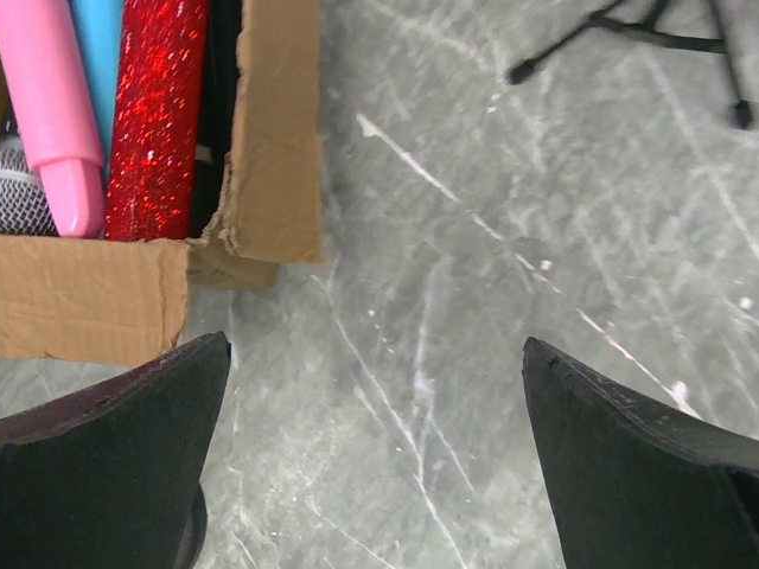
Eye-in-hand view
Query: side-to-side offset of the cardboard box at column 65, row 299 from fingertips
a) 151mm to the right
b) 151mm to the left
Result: b)
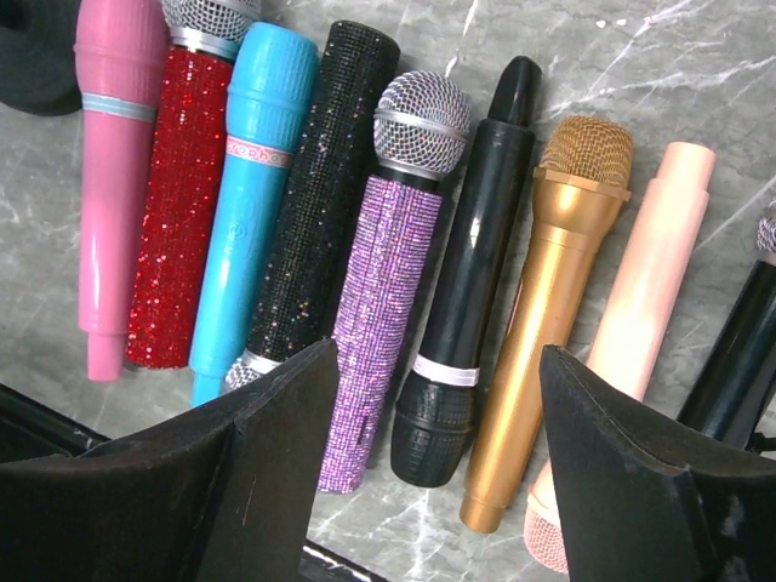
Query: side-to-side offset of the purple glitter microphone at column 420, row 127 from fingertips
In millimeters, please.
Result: 13mm to the left
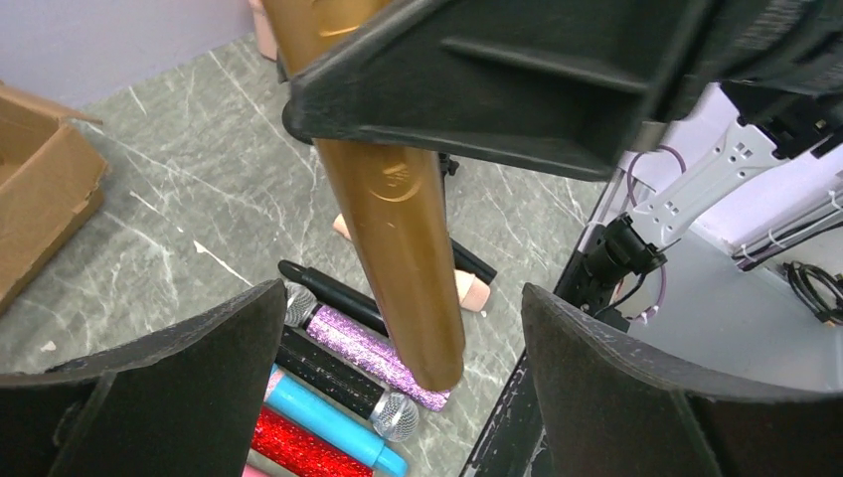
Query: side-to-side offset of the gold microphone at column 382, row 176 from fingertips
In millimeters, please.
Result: 4mm to the left
